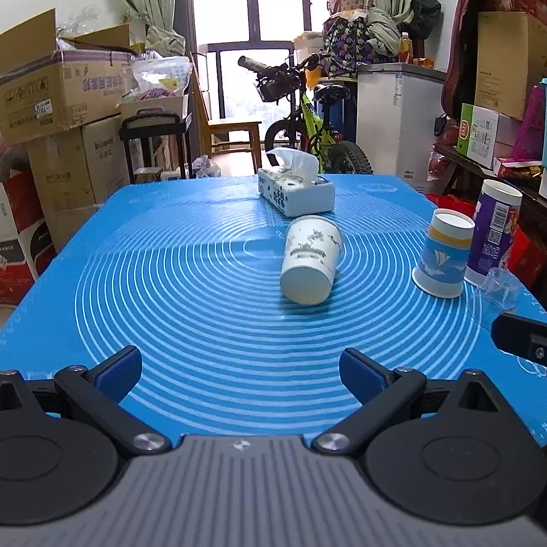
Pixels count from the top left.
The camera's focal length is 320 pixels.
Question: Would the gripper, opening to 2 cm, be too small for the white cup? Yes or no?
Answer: Yes

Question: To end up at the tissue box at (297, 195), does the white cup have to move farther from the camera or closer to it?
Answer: Farther

